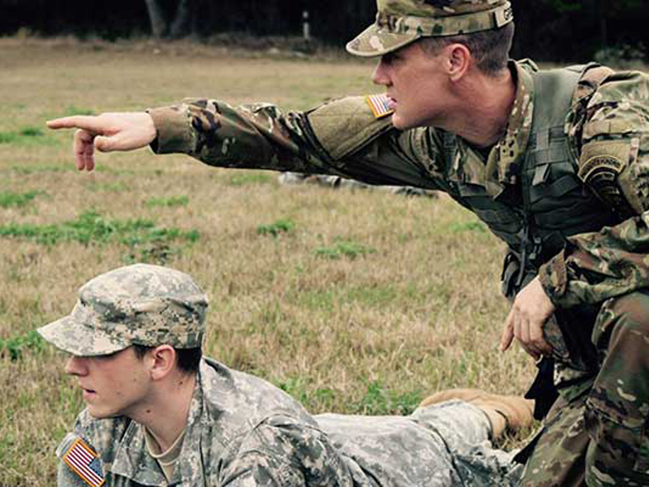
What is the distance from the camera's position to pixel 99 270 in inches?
340

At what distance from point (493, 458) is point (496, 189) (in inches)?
52.4

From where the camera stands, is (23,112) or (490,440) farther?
(23,112)

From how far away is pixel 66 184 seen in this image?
13.3m

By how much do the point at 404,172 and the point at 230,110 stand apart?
2.24ft

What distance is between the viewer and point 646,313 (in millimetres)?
3452

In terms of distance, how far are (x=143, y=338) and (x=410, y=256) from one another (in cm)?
532

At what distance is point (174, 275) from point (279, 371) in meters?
2.24

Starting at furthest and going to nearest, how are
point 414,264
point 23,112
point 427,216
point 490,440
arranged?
1. point 23,112
2. point 427,216
3. point 414,264
4. point 490,440

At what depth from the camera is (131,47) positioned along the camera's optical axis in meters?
47.1

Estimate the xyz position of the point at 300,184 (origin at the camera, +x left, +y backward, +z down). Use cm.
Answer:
(25, -1283, -62)

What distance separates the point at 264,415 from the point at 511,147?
3.86 feet

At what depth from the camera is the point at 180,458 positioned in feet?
12.9

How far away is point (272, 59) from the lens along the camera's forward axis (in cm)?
4503

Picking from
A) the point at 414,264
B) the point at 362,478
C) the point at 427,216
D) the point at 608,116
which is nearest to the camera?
the point at 608,116

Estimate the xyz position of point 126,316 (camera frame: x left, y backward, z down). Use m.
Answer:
(0.63, -3.89, 0.23)

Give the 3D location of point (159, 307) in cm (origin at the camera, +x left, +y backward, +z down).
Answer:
(53, -390, 20)

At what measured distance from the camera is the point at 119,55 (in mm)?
44604

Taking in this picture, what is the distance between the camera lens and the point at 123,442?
416cm

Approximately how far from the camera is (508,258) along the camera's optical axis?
4350 mm

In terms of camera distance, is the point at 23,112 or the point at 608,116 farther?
the point at 23,112

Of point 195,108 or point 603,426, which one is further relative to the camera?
point 195,108

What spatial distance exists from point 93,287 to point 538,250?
1468 mm
